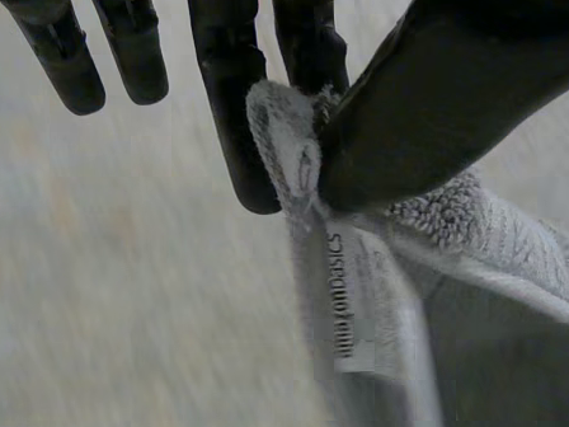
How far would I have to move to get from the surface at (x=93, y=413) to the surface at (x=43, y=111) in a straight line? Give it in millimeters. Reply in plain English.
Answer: Around 329 mm, point to point.
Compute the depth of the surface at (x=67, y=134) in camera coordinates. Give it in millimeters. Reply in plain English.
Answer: Its depth is about 560 mm.
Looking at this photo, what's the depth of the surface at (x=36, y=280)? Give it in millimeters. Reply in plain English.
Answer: The camera is 514 mm from the surface at (x=36, y=280).
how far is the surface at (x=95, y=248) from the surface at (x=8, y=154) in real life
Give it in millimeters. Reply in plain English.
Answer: Roughly 136 mm in a straight line.
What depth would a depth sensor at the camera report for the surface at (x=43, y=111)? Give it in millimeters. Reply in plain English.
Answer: Depth: 559 mm.
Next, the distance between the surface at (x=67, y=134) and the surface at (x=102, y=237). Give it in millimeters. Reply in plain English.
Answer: Roughly 122 mm in a straight line.
